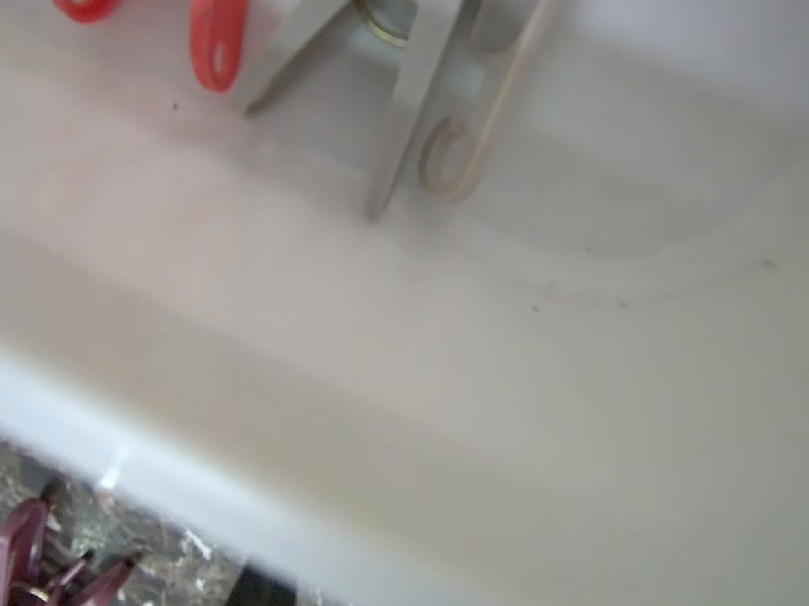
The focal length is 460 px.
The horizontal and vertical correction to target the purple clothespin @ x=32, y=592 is 80 millimetres left and 29 millimetres down.
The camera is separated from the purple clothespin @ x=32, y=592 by 116 millimetres.
